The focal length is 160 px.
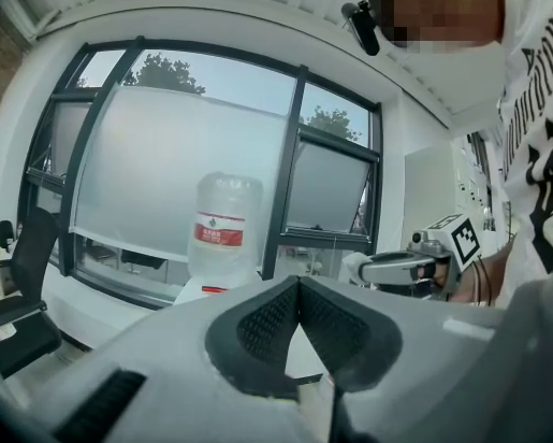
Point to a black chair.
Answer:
(33, 257)

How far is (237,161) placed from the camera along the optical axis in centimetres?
112.4

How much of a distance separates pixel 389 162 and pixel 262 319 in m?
1.648

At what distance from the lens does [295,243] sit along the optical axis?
118.1cm

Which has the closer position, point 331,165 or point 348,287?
point 348,287

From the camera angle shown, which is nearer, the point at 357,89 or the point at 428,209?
the point at 428,209

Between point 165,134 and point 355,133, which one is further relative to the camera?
point 355,133

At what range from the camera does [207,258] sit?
57.0 cm

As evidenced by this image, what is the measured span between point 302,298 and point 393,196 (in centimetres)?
145.2

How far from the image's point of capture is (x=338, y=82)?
1.192 m

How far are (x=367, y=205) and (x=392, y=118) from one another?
934mm

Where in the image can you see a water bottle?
[223, 226]

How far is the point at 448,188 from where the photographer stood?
0.694 metres

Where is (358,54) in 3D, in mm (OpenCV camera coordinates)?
(695, -1486, 878)

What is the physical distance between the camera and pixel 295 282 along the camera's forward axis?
10.8cm

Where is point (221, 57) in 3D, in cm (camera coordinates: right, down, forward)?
(-56.3, -146.5, 102.7)

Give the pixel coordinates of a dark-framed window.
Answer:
[212,152]

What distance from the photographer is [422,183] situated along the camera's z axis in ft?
2.917

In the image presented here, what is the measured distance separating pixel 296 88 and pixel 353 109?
70.9cm

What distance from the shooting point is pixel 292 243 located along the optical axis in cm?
117.4
